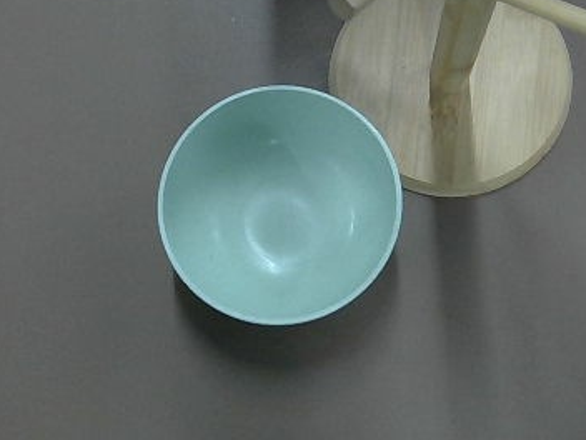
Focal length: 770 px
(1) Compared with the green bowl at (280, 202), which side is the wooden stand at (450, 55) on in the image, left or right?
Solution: right
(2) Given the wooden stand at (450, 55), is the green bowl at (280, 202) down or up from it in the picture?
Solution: down
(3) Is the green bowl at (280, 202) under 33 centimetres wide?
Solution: yes
